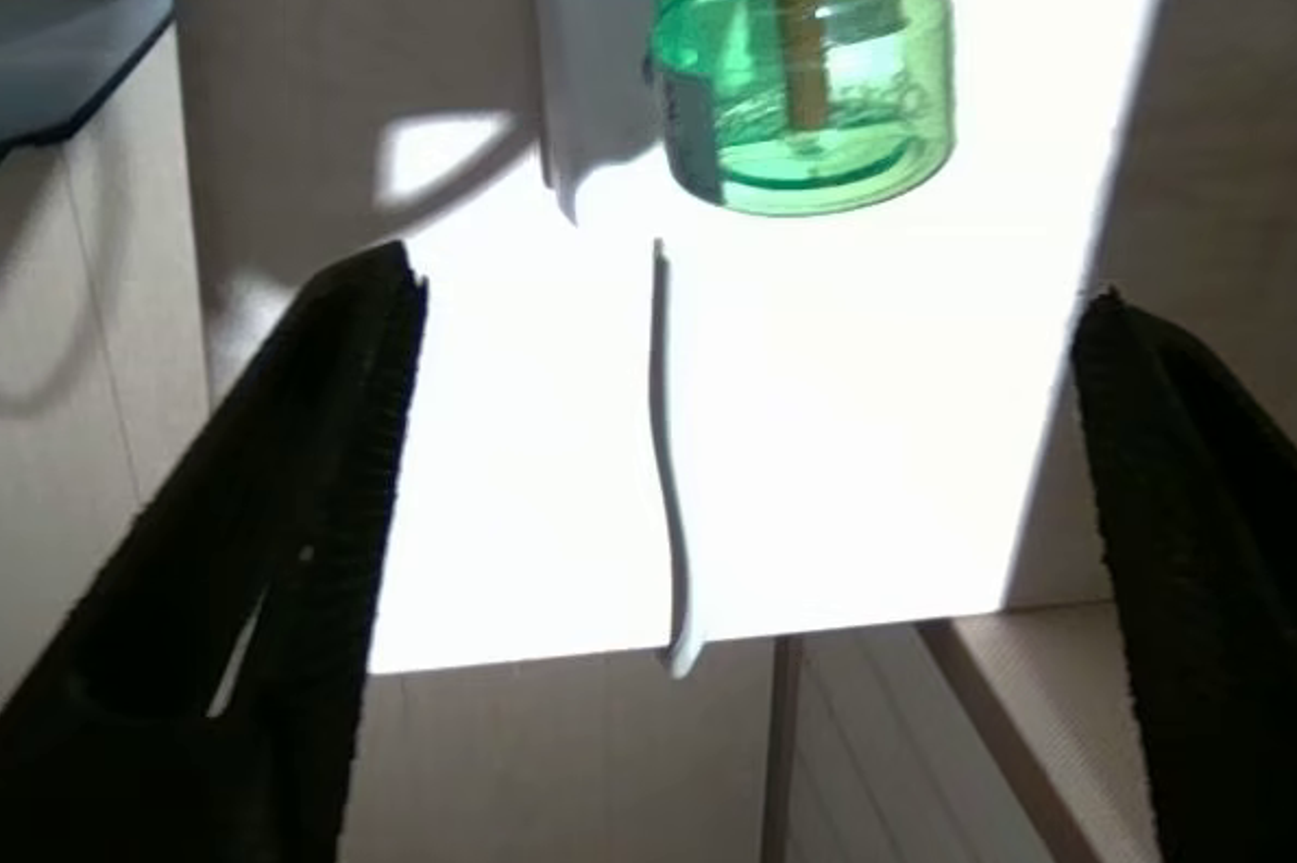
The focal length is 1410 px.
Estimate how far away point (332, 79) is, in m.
0.279
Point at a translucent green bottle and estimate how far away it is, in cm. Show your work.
Pixel: (796, 44)
Endpoints: (657, 77), (950, 55)
Size in the image = sqrt((950 - 657)^2 + (77 - 55)^2) = 294 px
Physical size: about 4.2 cm
Distance = focal length * physical size / size in the image = 1410 * 4.2 / 294 = 20.1 cm
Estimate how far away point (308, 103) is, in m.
0.281
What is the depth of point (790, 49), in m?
0.199
